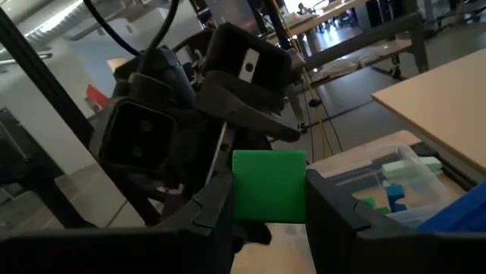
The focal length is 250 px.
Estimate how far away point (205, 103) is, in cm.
15.4
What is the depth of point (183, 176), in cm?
17.4
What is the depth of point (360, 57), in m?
2.41
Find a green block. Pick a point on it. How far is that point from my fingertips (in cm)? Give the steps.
Where the fingertips would meet: at (269, 179), depth ≈ 10.9 cm
Green block: at (269, 170), depth ≈ 9.7 cm
Forward = object depth - fingertip depth = 9.7 - 10.9 = -1.2 cm
Right of the fingertips ≈ -0.1 cm
Down from the fingertips ≈ -0.6 cm
Total distance = √(forward² + right² + down²) = √((-1.2)² + (-0.1)² + (-0.6)²) = 1.3 cm
